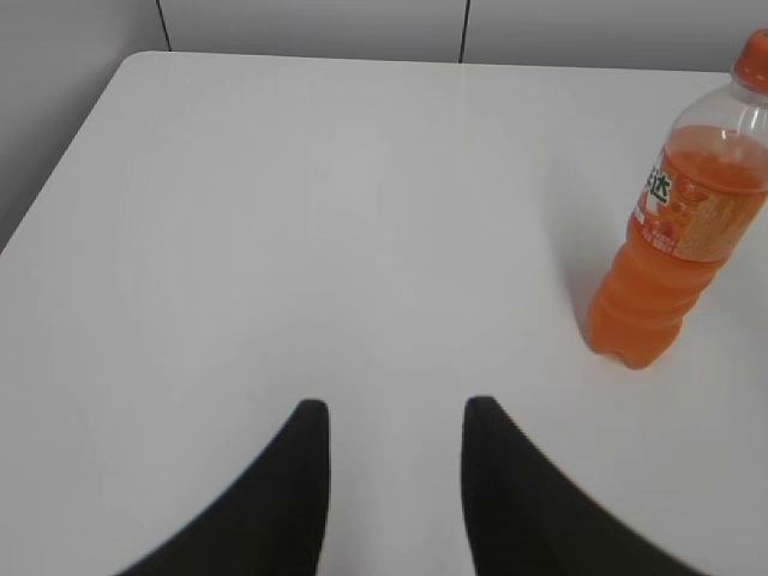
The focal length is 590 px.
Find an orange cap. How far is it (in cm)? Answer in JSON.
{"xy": [750, 69], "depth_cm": 29.1}
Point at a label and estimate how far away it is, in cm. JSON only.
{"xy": [689, 221], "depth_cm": 32.9}
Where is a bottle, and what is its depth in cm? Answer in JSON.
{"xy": [705, 191], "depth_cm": 31.4}
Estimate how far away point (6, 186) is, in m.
0.57
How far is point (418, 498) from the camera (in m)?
0.35
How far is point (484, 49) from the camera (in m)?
0.76
